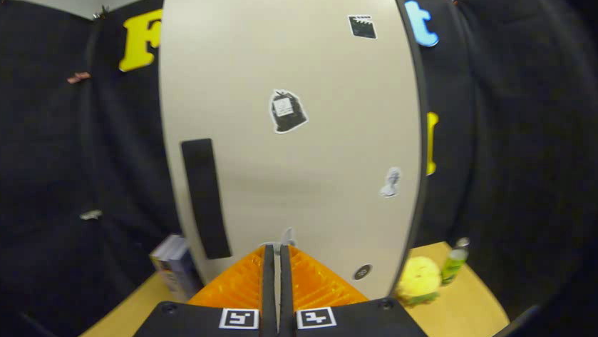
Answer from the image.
Can you tell if point (469, 93) is more than 320 mm away from the camera?
=> yes
Could you estimate how far point (476, 114) is from the camera? Tell me briefly.
=> 762 mm.
Camera distance of point (462, 70)? Tell me briefly.
=> Roughly 727 mm.
how far away is point (465, 138) from point (462, 70)
Tell me briefly.
=> Close to 335 mm.
What's the distance from my viewpoint to point (83, 158)? Tell me briefly.
=> Estimated at 664 mm.
